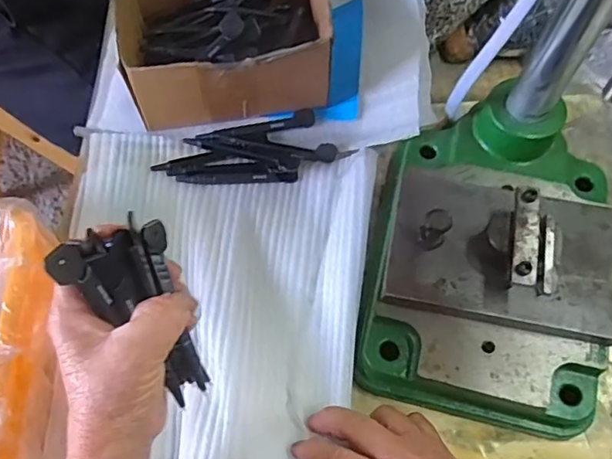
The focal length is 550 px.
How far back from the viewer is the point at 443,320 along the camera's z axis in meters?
0.36

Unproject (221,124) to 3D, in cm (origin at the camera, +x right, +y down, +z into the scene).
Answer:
(-7.3, -8.4, 47.7)

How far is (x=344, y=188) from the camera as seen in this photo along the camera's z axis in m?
0.45

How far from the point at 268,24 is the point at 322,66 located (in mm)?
61

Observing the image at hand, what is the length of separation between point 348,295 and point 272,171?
12.6cm

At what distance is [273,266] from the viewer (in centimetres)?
41.9

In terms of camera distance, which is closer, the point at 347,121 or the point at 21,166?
the point at 347,121

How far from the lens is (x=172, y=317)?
25.7 cm

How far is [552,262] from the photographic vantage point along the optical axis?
0.38 meters

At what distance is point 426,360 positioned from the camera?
0.35 metres

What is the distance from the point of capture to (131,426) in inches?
9.82

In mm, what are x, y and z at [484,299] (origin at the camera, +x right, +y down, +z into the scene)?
(114, 48, 364)

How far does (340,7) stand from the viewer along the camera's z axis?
0.53m

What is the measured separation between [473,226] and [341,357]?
0.13 m

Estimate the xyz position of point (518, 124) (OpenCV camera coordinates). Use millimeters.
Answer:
(151, -72, 431)

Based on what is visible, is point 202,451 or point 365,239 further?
point 365,239

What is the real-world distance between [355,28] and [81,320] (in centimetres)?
36.6

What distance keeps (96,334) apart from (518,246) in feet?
0.84

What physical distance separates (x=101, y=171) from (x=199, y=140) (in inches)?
3.32

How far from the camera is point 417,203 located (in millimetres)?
403

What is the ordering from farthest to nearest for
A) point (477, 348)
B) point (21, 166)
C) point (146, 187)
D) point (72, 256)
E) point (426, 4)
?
point (21, 166) > point (426, 4) > point (146, 187) > point (477, 348) > point (72, 256)

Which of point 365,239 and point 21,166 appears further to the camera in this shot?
point 21,166

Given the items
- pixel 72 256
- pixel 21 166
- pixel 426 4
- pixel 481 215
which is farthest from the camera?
pixel 21 166
